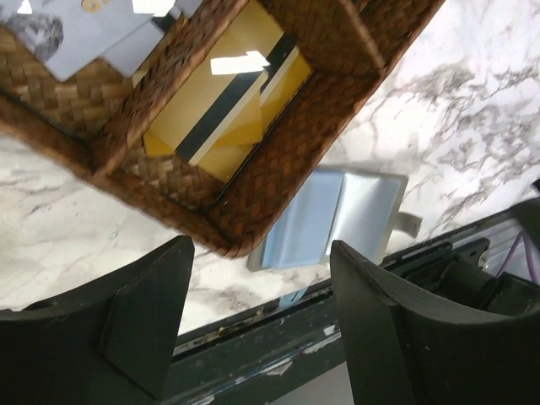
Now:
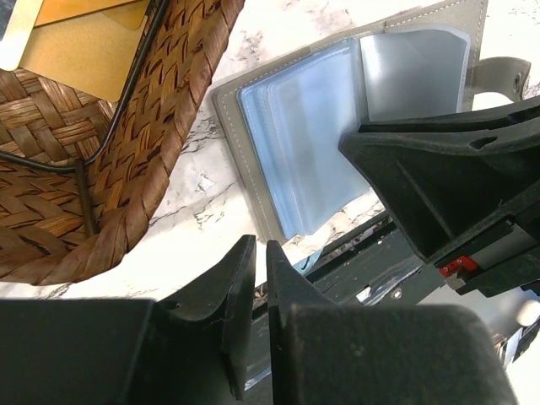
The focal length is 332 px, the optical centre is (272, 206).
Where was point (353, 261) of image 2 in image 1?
[326, 301]
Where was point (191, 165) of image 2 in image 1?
hidden
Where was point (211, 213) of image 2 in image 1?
hidden
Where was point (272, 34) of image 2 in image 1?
hidden
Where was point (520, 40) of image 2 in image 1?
[446, 178]
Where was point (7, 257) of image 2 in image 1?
[215, 244]
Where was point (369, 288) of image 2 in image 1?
[333, 326]
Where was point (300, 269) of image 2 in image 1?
[290, 301]
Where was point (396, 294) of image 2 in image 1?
hidden
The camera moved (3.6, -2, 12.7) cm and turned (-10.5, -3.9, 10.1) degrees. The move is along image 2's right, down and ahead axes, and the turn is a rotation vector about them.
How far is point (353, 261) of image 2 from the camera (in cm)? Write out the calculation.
Same point in image 1: (326, 301)
Lens distortion: small
Corrected for the turn = (326, 301) rotated by (10.5, 3.9, -10.1) degrees = (358, 226)
Parallax in y = 226 - 261 = -35 px
Pixels from centre = 226 - 206 = 20 px
Depth = (focal length * move down - pixels from centre * move ahead) / parallax = (332 * (-2) - 20 * 12.7) / (-35) = (-664 - 254) / (-35) = -918 / (-35) = 26.2 cm
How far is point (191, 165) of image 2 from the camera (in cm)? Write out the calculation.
Same point in image 1: hidden, so can't triangulate
Estimated depth ≈ 16.3 cm
